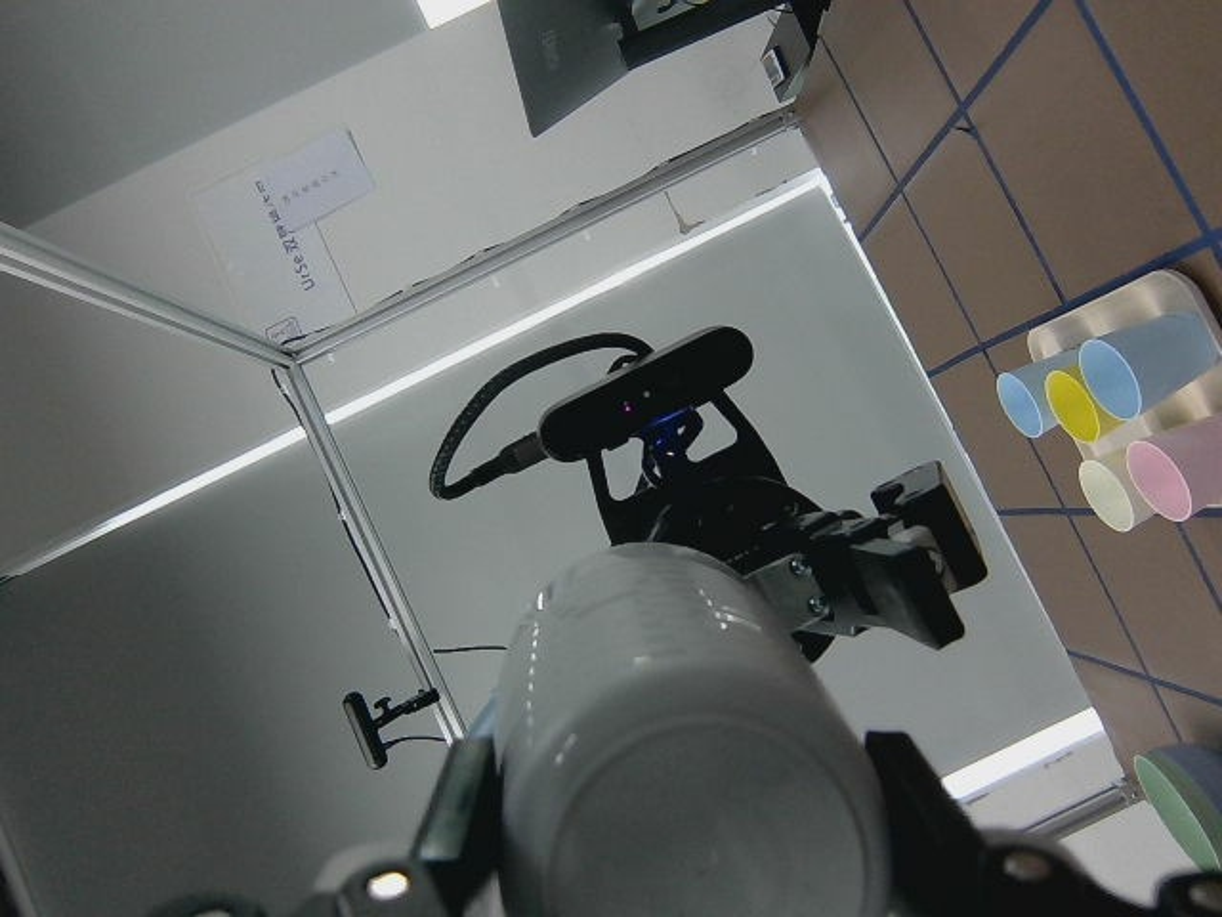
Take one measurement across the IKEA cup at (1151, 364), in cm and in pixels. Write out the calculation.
True size: about 6.2 cm
Edges: (1133, 327), (1167, 395)
Apparent size = sqrt((1167 - 1133)^2 + (395 - 327)^2) = 76 px
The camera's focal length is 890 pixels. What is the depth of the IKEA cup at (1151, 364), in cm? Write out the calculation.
Depth = focal length * true size / apparent size = 890 * 6.2 / 76 = 72.6 cm
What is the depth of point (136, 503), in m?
2.641
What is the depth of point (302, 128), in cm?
278.7
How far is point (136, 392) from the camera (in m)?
2.678
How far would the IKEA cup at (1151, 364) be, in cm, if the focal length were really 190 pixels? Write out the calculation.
Depth = focal length * true size / apparent size = 190 * 6.2 / 76 = 15.5 cm
